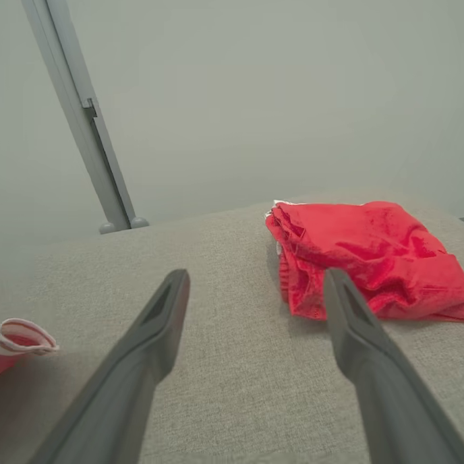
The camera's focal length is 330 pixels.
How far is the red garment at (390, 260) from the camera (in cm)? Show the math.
Real span ~ 14.2 cm
Edges: (280, 259), (457, 261)
Apparent span = sqrt((457 - 280)**2 + (261 - 259)**2) = 177 px
Distance = focal length * real span / apparent span = 330 * 14.2 / 177 = 26.5 cm
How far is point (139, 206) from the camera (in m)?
0.77
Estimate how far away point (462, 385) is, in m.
0.21
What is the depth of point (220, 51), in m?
0.63
